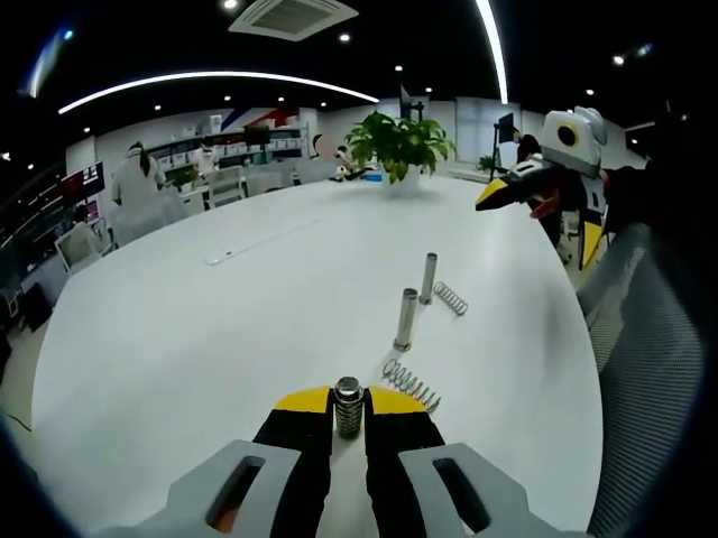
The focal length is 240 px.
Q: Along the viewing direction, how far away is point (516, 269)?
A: 33.4 centimetres
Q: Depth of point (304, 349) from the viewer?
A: 20.7 centimetres
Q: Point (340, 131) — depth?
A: 583.1 centimetres
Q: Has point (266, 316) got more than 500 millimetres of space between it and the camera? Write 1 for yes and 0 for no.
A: 0
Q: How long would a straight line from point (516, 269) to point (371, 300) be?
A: 26.4 centimetres
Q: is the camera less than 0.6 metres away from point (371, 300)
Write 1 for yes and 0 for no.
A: 1
